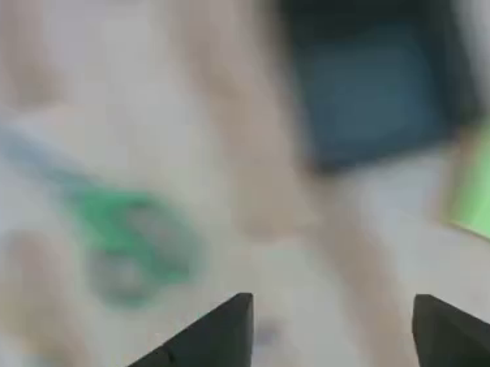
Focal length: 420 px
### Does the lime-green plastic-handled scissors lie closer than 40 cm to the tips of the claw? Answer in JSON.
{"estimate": true}

